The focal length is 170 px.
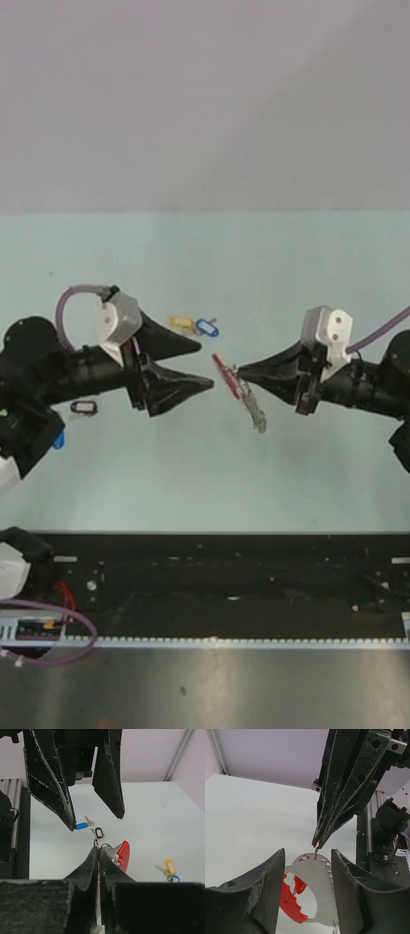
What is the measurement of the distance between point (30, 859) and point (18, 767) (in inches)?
16.44

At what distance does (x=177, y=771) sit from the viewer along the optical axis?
82.7 cm

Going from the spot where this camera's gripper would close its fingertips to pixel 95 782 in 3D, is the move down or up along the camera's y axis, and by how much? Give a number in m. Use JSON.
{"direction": "up", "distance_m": 0.081}

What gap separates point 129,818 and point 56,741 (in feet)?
1.567

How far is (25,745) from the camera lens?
16.1 centimetres

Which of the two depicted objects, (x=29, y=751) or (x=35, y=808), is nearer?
(x=29, y=751)

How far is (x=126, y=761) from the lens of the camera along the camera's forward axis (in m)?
0.766

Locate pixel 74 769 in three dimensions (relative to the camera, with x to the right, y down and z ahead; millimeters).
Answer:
(-35, -76, 206)

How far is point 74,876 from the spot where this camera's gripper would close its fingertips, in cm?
6.5

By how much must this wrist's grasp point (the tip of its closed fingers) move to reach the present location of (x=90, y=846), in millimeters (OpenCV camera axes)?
(-33, 31, 370)

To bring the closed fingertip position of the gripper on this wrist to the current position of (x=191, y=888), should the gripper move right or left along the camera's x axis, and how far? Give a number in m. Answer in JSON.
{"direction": "right", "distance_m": 0.021}

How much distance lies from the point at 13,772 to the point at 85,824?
390mm

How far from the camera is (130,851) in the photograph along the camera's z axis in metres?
0.529

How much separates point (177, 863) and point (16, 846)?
1.622ft

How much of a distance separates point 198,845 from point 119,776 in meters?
0.518

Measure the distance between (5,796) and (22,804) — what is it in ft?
0.633

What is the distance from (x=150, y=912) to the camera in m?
0.031

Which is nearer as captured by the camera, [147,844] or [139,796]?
[147,844]

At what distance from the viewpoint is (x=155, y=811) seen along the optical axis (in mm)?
676

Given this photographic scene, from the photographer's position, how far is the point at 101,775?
7.99 inches

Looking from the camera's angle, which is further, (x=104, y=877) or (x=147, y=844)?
(x=147, y=844)

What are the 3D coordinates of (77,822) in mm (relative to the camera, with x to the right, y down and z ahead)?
(-86, -30, 582)

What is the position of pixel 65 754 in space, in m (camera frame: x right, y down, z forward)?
(-0.042, -0.087, 0.187)

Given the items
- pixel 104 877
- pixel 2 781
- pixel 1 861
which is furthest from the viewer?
pixel 2 781

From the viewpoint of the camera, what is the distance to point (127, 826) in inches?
23.60

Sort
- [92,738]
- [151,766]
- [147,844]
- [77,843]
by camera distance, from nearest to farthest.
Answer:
[92,738]
[77,843]
[147,844]
[151,766]

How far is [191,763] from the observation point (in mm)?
744
